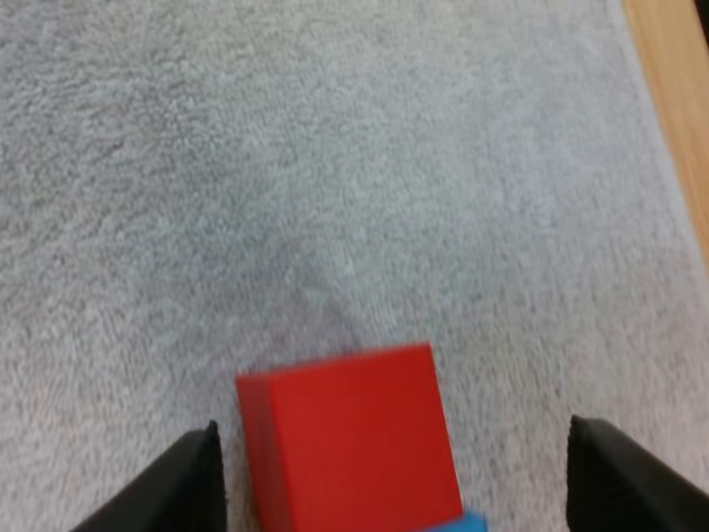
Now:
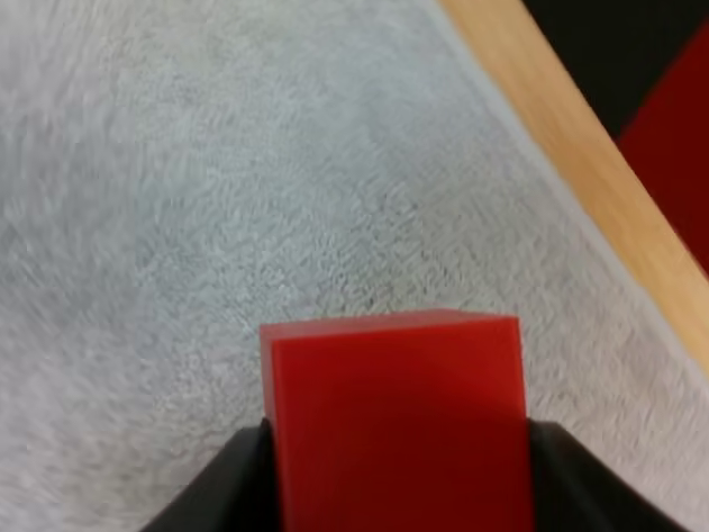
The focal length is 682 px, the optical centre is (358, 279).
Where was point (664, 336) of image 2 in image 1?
out of view
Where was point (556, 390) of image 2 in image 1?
hidden
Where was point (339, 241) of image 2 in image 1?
[470, 224]
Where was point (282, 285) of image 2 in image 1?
[402, 242]
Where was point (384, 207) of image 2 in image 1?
[523, 210]
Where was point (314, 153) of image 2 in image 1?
[475, 133]
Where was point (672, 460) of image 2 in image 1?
out of view
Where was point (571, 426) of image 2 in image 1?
hidden
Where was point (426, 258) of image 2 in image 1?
[546, 275]
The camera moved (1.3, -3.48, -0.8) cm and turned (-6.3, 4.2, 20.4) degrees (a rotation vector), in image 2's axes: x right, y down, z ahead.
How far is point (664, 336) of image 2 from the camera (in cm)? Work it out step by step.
Match in image 1: out of view, so can't triangulate
Depth by eye ≈ 25.5 cm
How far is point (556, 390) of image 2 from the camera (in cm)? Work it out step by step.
Match in image 1: hidden, so can't triangulate
Depth by eye ≈ 23.4 cm
